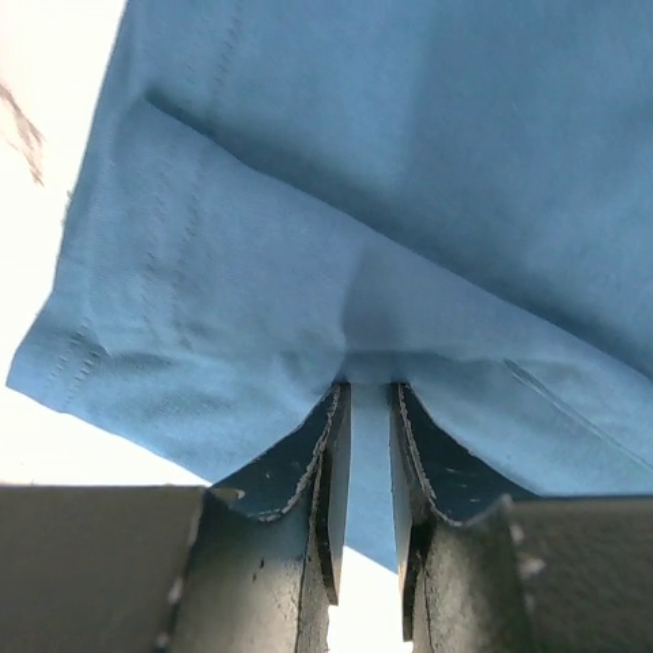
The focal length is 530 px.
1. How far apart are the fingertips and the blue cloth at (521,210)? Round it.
6 cm
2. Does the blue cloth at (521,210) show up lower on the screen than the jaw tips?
no
